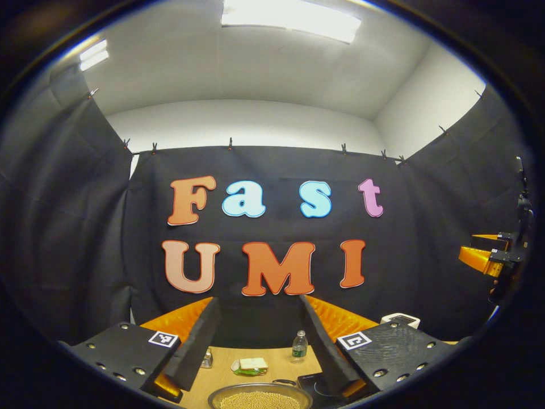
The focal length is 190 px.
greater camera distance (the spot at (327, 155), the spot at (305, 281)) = the spot at (327, 155)
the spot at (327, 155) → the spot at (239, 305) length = 107.8 centimetres
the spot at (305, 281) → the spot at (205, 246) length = 50.4 centimetres
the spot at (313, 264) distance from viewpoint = 78.4 centimetres
